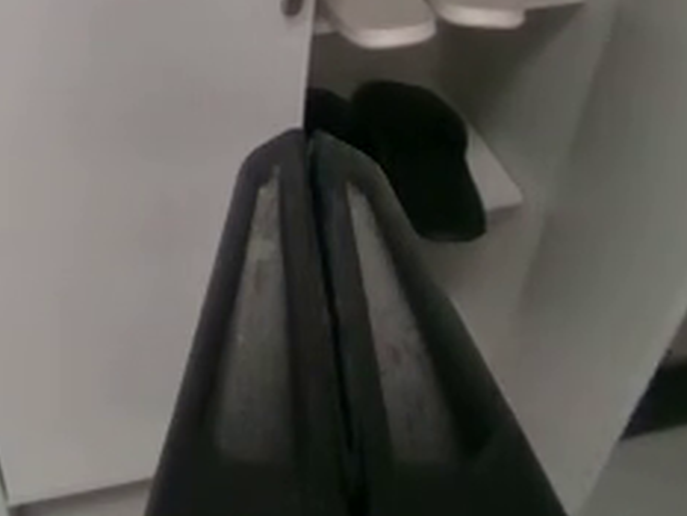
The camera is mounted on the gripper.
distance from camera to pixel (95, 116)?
Maybe 55.4 centimetres.
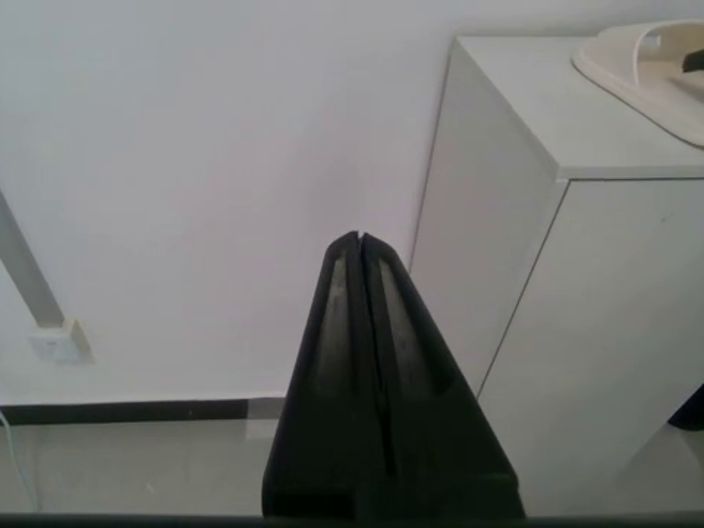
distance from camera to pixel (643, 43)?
Maybe 42.5 centimetres.
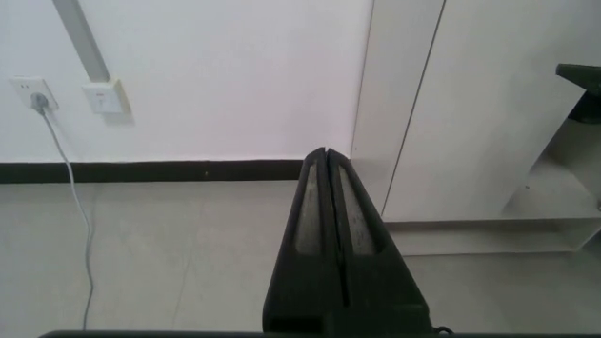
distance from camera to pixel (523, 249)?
Maybe 71.8 centimetres.
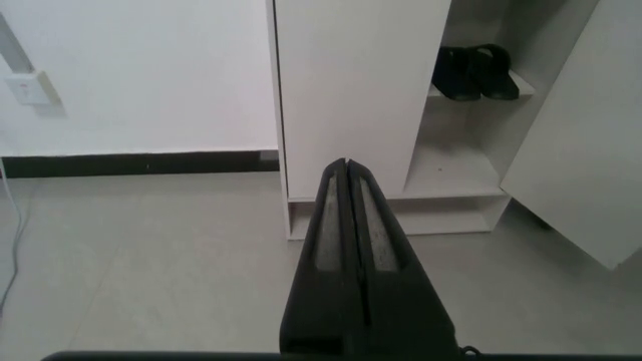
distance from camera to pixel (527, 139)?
Maybe 62.6 centimetres.
